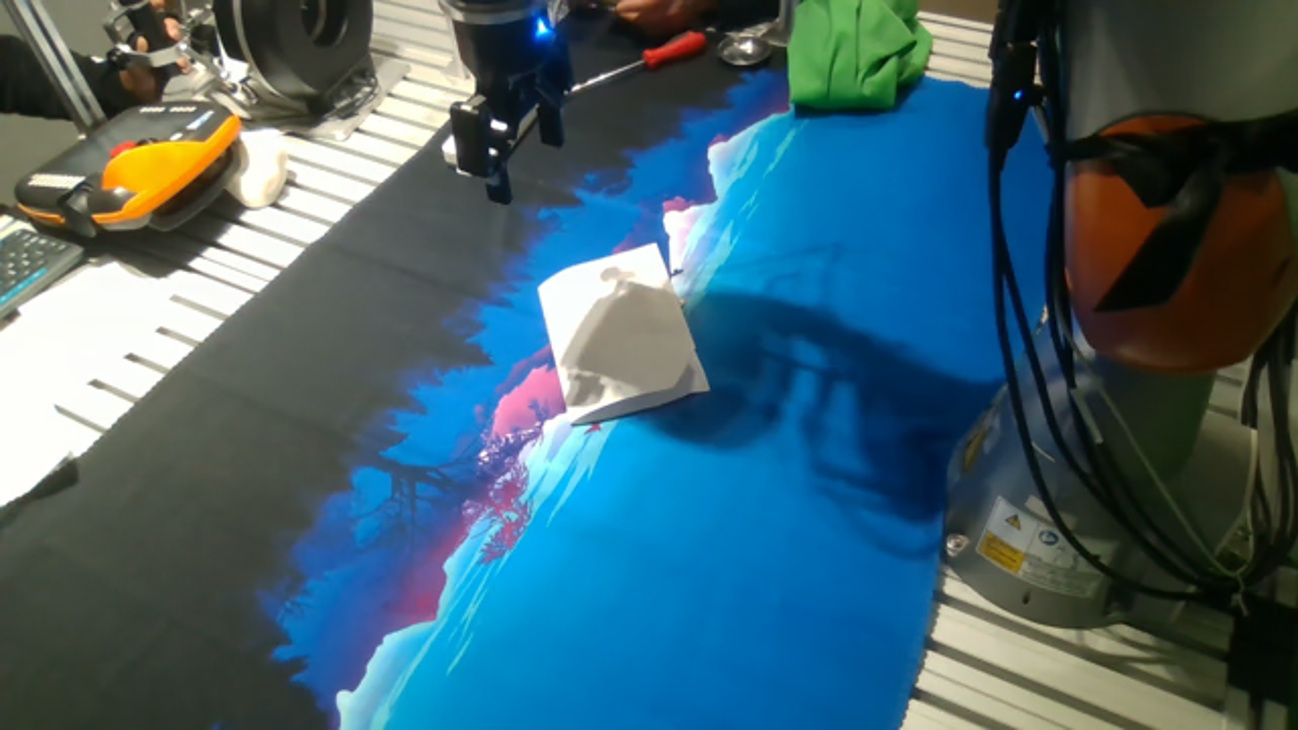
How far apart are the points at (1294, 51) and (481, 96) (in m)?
0.53
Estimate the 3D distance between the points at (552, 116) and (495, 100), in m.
0.10
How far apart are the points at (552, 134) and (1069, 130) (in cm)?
47.1
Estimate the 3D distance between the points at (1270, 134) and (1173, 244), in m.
0.06
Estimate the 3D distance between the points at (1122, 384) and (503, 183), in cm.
49.3
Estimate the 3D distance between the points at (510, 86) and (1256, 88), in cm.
50.8
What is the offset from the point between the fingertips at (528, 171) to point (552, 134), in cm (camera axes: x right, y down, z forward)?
2.0, -3.6, 1.5
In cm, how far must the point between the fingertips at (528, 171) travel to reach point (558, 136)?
4.5
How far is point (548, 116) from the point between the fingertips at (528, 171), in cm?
5.2
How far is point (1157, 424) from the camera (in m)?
0.64
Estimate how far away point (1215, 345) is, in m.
0.48
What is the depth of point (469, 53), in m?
0.71
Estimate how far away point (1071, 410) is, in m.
0.66
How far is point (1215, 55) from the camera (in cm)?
43.9
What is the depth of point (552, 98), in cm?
79.7
